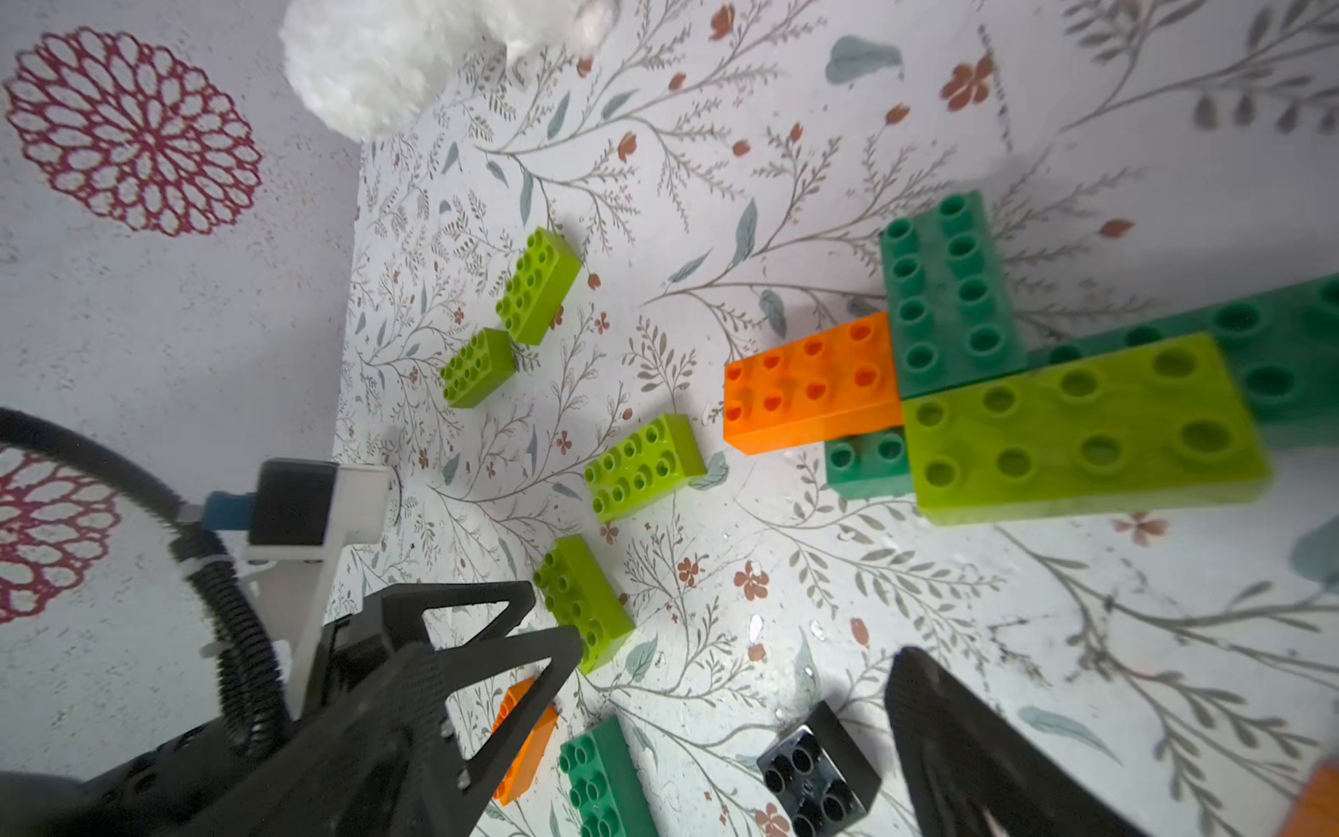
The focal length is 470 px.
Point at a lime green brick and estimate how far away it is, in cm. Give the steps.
Pixel: (648, 466)
Endpoints: (626, 438), (659, 498)
Size in pixels = √((659 − 626)² + (498 − 438)²) = 68 px
Real size ≈ 3.3 cm
Distance from the camera = focal length × real size / size in pixels = 470 × 3.3 / 68 = 22.8 cm
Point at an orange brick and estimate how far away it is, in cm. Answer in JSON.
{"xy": [816, 390], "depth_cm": 16.1}
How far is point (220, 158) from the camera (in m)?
0.508
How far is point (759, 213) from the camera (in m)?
0.220
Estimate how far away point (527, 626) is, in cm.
32.0
